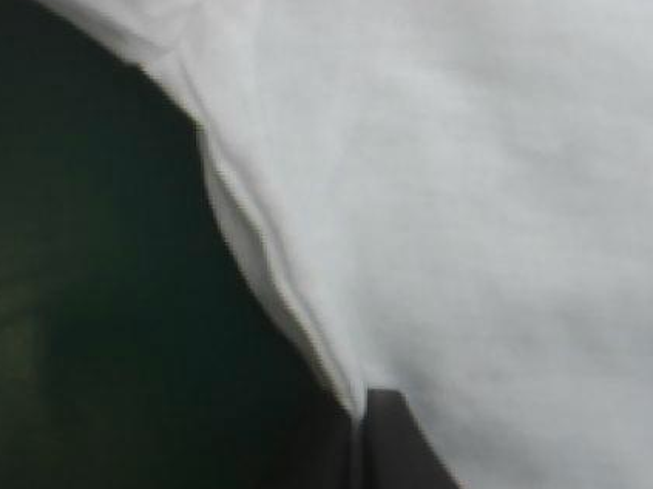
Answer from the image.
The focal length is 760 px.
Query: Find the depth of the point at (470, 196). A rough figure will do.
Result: Approx. 4 in.
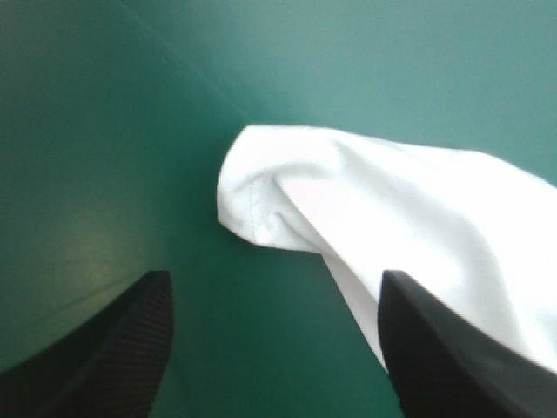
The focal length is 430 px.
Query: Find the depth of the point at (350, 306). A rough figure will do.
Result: Approx. 7 in.
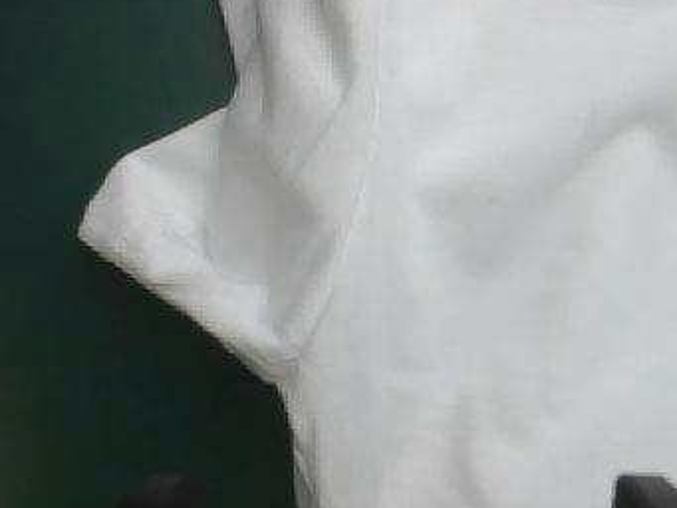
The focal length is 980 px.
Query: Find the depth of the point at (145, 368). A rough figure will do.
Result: Approx. 9 in.
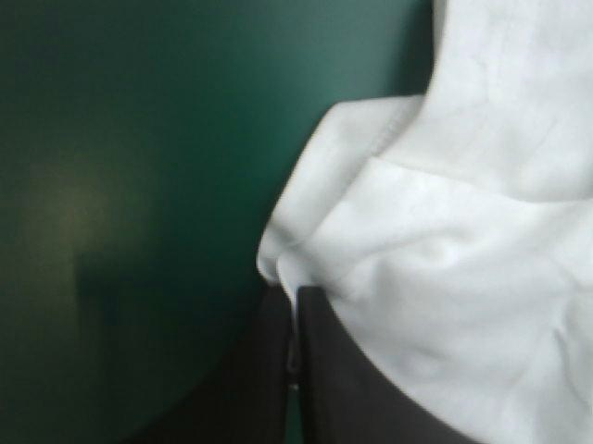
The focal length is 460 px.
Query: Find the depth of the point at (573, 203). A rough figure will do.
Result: Approx. 5 in.
